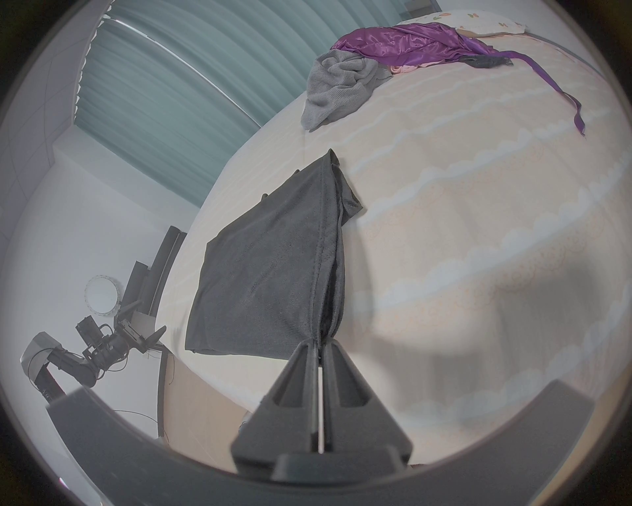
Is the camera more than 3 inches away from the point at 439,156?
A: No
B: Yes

B

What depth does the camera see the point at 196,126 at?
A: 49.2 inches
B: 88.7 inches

A

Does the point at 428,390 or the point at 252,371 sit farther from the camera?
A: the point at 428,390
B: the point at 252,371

B

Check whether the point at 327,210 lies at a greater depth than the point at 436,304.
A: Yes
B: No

A

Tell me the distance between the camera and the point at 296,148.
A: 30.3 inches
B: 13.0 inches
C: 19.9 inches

B

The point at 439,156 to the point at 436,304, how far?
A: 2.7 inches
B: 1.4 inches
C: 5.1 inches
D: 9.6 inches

C

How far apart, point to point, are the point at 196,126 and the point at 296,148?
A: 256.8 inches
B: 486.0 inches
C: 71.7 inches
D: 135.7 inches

C

